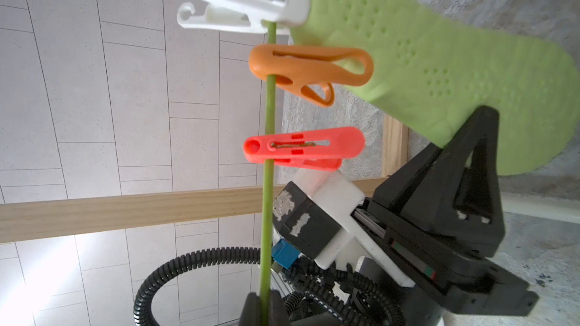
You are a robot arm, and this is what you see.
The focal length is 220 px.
Prompt: lateral/vertical alignment correction for the mint insole
Response: 10.1 cm right and 8.2 cm up.

Prompt: What's the fingertip-to-target distance if the target is the white clothespin located at <248, 0>?
Response: 12.2 cm.

Prompt: How much more forward travel do the fingers need to be level with the mint insole?
Response: 7.0 cm.

